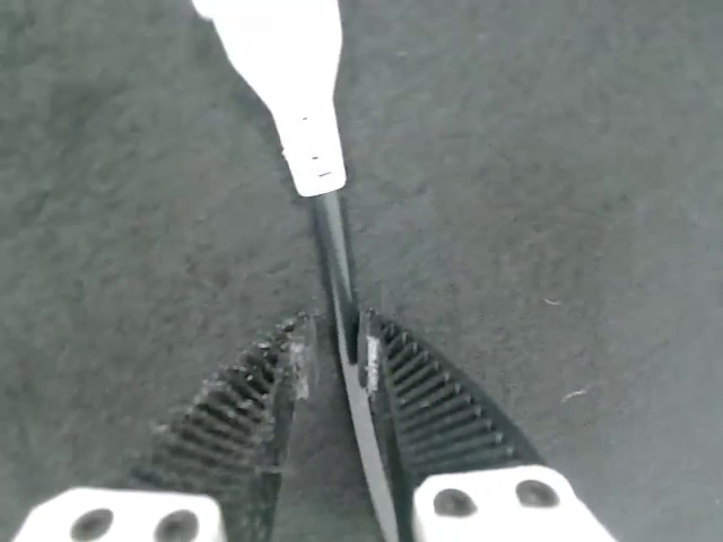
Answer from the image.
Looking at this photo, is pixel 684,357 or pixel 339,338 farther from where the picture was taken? pixel 684,357
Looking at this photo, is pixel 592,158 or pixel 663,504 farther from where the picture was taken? pixel 663,504
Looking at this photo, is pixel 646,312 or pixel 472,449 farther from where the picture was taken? pixel 646,312
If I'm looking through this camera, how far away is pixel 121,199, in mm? 99
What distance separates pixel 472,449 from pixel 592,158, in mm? 72
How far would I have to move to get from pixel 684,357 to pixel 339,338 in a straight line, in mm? 102
